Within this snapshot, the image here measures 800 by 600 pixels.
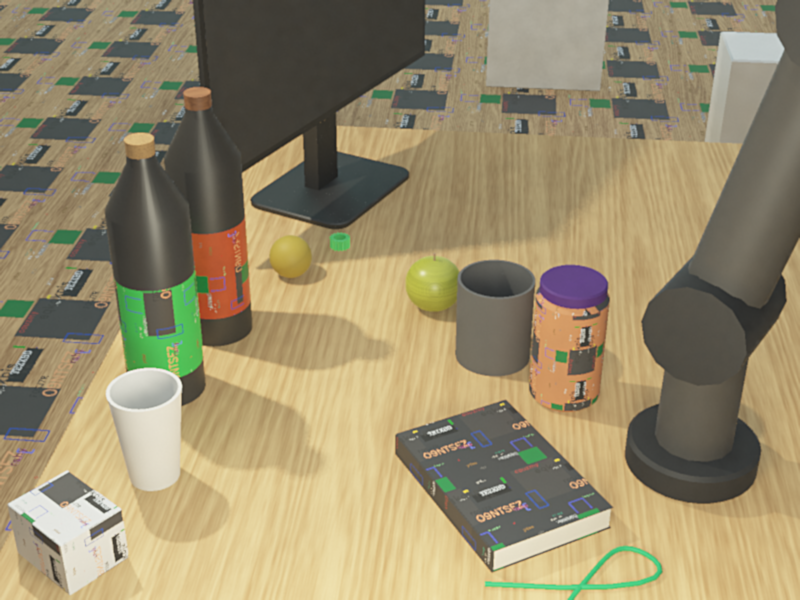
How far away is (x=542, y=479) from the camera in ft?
4.031

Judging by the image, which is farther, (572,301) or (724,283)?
(572,301)

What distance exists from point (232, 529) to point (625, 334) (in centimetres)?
57.1

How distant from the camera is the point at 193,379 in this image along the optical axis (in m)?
1.373

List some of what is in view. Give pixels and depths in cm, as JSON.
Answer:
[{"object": "cup", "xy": [148, 428], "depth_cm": 120.0}]

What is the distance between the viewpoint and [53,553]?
111.1 centimetres

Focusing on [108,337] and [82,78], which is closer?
[108,337]

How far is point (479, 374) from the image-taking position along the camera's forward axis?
4.702 feet

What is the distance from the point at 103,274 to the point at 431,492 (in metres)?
1.994

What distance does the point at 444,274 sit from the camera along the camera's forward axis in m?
1.514

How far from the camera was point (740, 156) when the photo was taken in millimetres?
1086

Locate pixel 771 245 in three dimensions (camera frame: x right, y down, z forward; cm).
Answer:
(33.4, -4.9, 109.6)

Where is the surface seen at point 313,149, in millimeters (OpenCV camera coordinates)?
(-127, -222, 1794)

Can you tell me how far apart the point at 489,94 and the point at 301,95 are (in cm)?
247.7

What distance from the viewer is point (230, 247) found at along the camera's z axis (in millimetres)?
1422

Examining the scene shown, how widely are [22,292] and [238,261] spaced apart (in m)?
1.706

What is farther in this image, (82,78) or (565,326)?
(82,78)

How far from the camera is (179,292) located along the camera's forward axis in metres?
1.307
